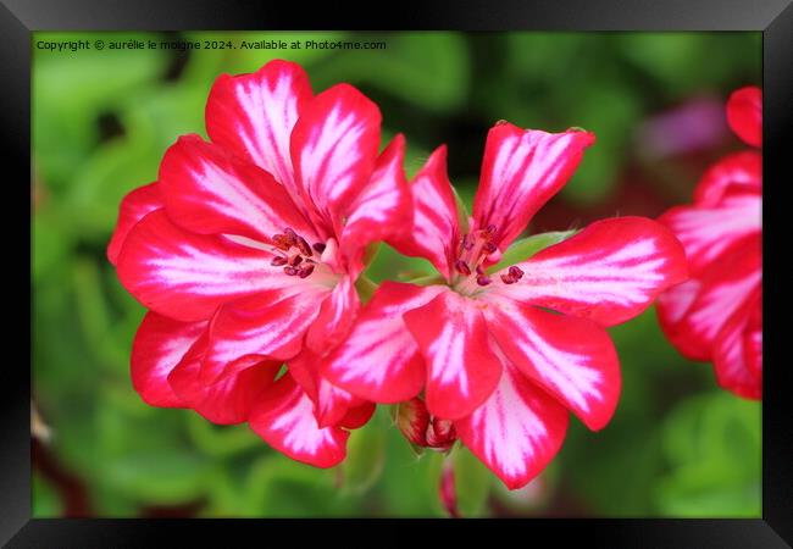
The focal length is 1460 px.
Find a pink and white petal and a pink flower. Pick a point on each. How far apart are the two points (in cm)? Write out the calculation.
Pink and white petal: at (600, 271), depth: about 25.9 cm
Pink flower: at (261, 255), depth: about 26.8 cm
Offset in the image plane: about 6.1 cm
Depth offset = 26.8 - 25.9 = 0.9 cm
Total distance = sqrt(offset in the image plane^2 + depth offset^2) = sqrt(6.1^2 + 0.9^2) = 6.2 cm
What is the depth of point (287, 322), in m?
0.256
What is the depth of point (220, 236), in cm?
26.6
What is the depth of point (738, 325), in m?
0.315
